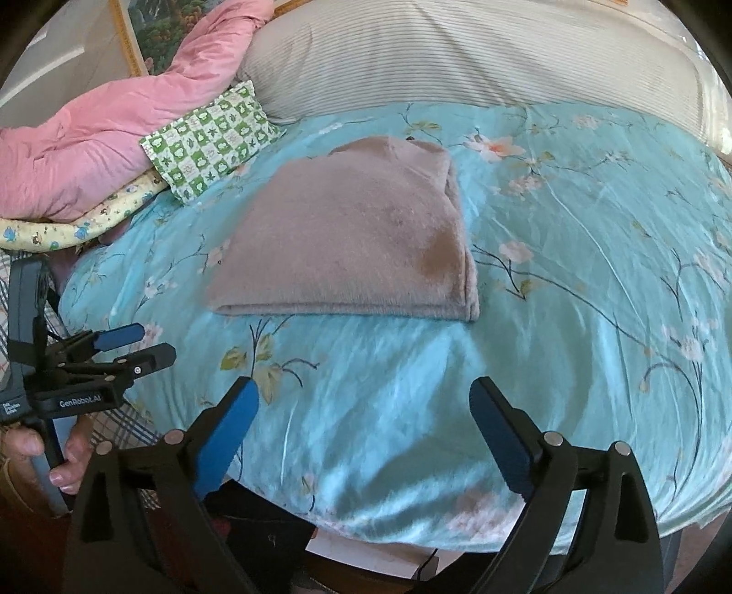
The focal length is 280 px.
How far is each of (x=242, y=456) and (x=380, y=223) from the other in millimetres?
219

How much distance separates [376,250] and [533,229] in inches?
6.51

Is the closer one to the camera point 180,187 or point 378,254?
point 378,254

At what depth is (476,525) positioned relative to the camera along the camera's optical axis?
4.81 inches

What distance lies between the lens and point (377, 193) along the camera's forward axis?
0.24 metres

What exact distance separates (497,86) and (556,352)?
0.65m

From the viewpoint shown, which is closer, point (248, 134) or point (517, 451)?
point (517, 451)

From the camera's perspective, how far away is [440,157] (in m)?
0.29

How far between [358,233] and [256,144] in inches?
24.22

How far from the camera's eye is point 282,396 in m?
0.20

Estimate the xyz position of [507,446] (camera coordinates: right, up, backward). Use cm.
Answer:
(4.6, -4.6, -7.5)

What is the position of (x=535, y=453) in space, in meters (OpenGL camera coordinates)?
(0.050, -0.043, -0.062)

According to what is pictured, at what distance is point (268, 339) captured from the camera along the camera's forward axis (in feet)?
0.77

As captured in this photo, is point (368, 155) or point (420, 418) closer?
point (420, 418)

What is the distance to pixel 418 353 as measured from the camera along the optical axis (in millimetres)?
194

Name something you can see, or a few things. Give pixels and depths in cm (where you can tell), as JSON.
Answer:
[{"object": "striped cushion", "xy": [458, 50]}, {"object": "pink quilt", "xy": [105, 124]}, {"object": "green checked pillow", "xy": [211, 137], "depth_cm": 54.1}, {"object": "yellow patterned roll", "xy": [78, 226]}]

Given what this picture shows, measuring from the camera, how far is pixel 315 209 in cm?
24.7

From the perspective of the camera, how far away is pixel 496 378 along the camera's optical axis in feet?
0.55
